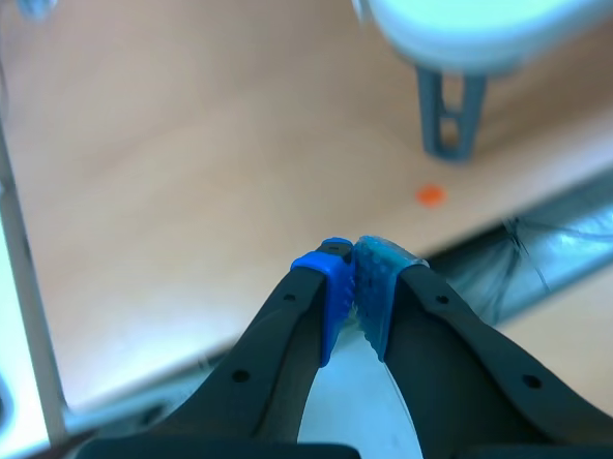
farther-by the point at [58, 155] vs the point at [422, 216]	136 millimeters
farther-by the point at [120, 312] vs the point at [464, 214]	75 millimeters
farther-by the point at [259, 261] vs the point at [589, 387]	127 millimeters
d(the point at [58, 155], the point at [120, 312])	235 millimeters
distance camera to the point at [507, 241]	397 millimeters
the point at [464, 214] distance from the point at [259, 261]	219 millimeters
